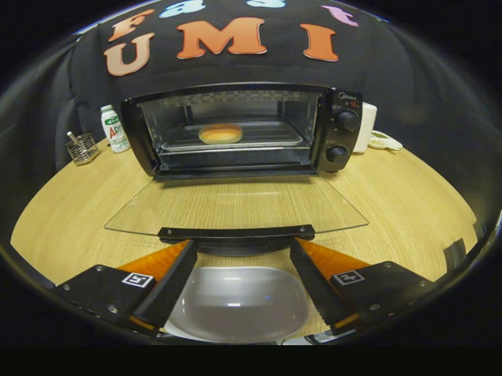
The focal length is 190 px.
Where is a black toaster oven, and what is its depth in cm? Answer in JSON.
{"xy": [297, 120], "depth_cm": 33.3}
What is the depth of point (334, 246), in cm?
19.1
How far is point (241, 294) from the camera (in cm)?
14.3
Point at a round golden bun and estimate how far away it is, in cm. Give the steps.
Pixel: (217, 133)
Opposite edges: (199, 134), (242, 132)
Size in the image = √((242 - 199)² + (134 - 132)²) = 43 px
Real size ≈ 7.6 cm
Depth = focal length · real size / size in the image = 190 · 7.6 / 43 = 33.6 cm
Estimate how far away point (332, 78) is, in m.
0.664
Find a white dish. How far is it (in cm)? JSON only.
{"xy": [242, 295], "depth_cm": 14.2}
